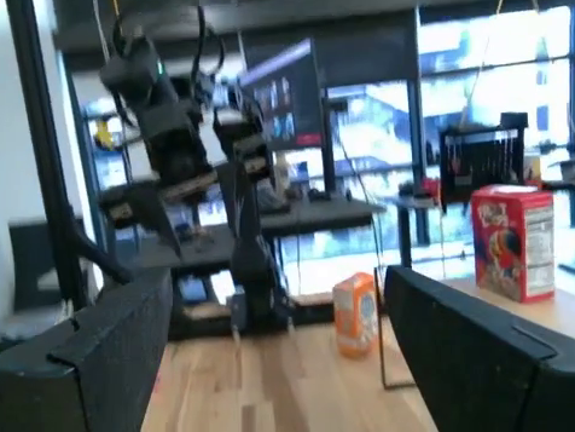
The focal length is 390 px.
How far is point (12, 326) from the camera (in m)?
3.416
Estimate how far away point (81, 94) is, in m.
3.570
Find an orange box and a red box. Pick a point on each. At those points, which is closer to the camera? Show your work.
Orange box: at (354, 299), depth ≈ 62.2 cm
Red box: at (512, 209), depth ≈ 42.7 cm
Depths: 42.7 < 62.2
Answer: red box
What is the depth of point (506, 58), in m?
3.519
